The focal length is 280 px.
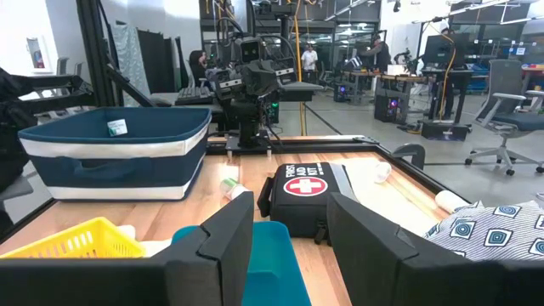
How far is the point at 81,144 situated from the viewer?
0.424m

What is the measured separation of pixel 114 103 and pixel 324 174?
555mm

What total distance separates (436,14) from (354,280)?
5.995 m

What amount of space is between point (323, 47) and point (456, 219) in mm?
5649

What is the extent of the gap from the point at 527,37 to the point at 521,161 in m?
2.828

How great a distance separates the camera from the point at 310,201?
0.384m

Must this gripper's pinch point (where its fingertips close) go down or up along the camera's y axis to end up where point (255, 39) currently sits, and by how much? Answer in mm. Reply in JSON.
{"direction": "up", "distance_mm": 261}

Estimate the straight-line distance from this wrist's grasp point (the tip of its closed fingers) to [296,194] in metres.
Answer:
0.296

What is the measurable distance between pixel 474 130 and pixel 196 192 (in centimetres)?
487.9

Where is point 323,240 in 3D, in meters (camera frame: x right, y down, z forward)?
(0.078, 0.123, 0.395)

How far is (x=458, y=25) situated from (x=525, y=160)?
2.914m

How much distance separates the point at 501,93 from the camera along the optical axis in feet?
8.813

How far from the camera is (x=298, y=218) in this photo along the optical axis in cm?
38.3

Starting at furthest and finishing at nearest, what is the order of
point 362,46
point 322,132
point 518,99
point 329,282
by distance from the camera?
point 362,46
point 322,132
point 518,99
point 329,282

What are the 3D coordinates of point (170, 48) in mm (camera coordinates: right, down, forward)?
(-1766, -1920, 4953)

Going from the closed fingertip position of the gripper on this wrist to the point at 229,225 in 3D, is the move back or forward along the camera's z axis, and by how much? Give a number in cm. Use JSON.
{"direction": "back", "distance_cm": 3.5}

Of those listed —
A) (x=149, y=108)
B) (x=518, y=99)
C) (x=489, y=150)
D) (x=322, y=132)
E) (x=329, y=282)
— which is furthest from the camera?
(x=322, y=132)

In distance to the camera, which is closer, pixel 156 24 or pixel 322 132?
pixel 322 132

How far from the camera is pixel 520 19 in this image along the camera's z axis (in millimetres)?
4451

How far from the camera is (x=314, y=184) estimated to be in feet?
1.394

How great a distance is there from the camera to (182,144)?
0.449 m

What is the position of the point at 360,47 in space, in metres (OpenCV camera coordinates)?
(1.751, -2.046, 5.236)

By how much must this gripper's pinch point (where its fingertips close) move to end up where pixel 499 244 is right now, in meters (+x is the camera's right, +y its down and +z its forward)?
(0.182, 0.056, 0.119)

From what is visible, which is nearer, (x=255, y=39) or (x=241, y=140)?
(x=255, y=39)

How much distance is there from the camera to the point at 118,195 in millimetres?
483

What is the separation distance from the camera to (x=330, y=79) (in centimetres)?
566.6
